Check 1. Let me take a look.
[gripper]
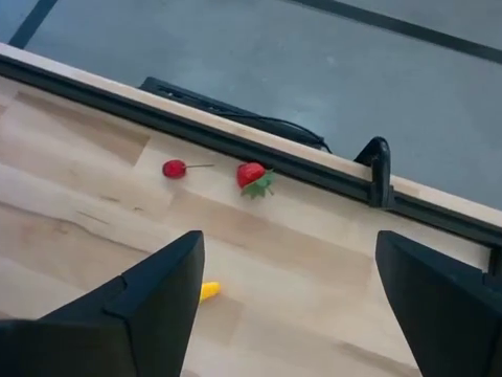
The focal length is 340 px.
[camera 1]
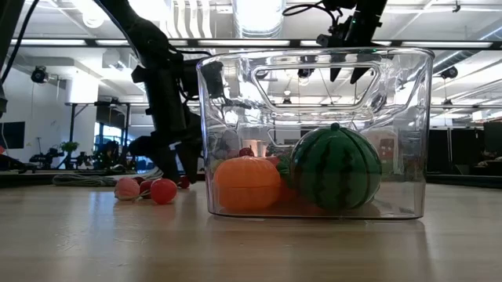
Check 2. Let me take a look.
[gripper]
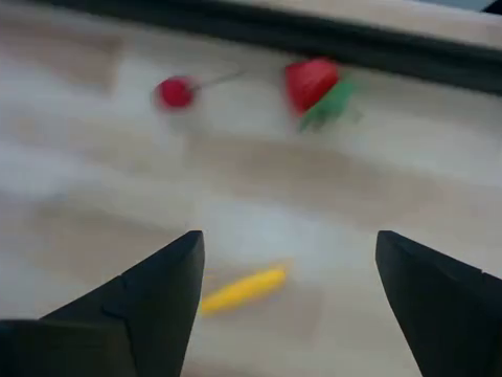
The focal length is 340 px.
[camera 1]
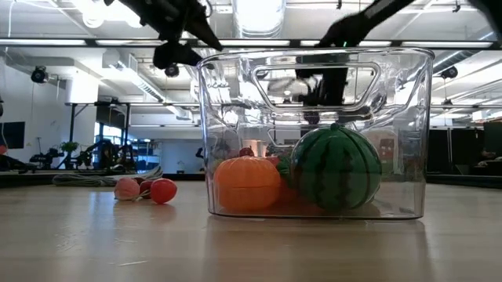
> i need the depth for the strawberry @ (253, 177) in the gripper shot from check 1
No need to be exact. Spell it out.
Thirty-five centimetres.
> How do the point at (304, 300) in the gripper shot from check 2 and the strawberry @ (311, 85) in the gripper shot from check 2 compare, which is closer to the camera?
The strawberry @ (311, 85) in the gripper shot from check 2.
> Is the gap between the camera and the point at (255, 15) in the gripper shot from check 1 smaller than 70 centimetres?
No.
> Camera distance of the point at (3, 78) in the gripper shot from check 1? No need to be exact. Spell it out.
Forty-two centimetres.
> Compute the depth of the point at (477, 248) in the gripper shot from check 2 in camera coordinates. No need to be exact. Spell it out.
Twenty centimetres.
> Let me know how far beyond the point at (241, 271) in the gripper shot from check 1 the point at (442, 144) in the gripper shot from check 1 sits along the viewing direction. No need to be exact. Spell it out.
Ninety-four centimetres.
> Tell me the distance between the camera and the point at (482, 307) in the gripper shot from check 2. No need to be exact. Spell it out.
Six centimetres.
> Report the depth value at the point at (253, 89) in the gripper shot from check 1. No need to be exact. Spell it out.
One hundred thirty-eight centimetres.
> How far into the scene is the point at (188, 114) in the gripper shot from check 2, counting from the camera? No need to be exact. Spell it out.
Twenty-two centimetres.
